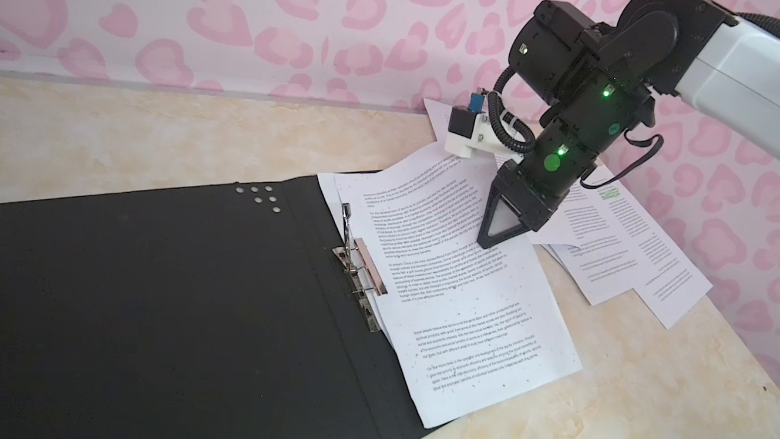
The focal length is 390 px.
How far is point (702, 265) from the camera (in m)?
0.756
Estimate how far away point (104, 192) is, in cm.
37.1
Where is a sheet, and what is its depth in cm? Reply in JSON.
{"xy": [479, 338], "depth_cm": 44.1}
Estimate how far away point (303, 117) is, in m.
0.542
